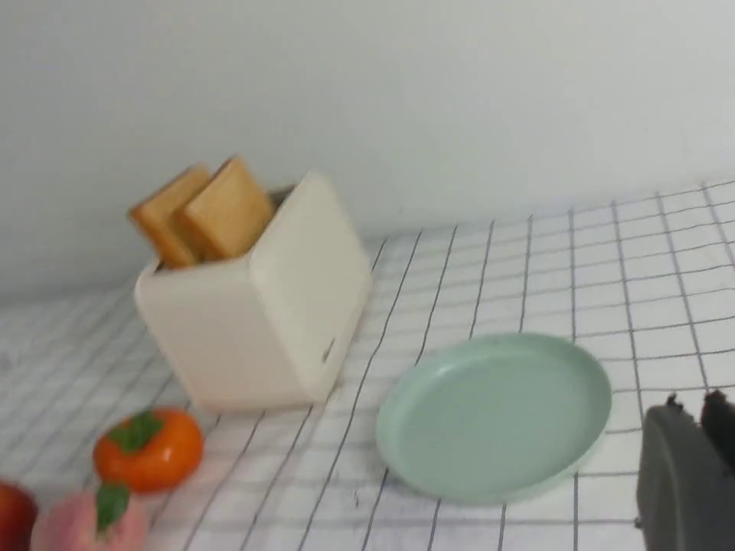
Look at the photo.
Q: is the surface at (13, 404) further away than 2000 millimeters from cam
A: no
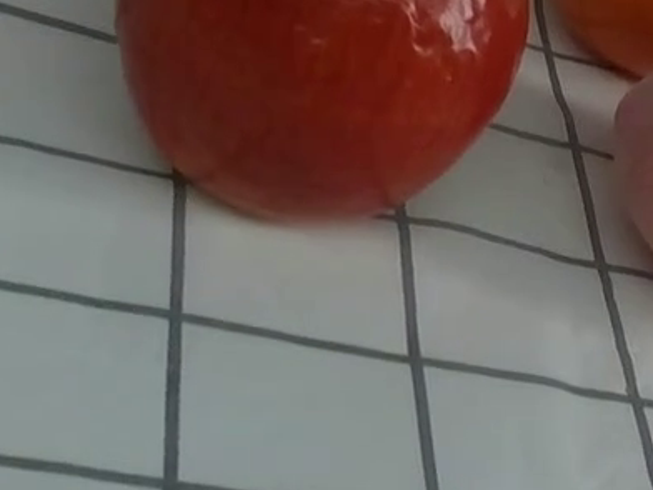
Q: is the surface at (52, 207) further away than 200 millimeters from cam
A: yes
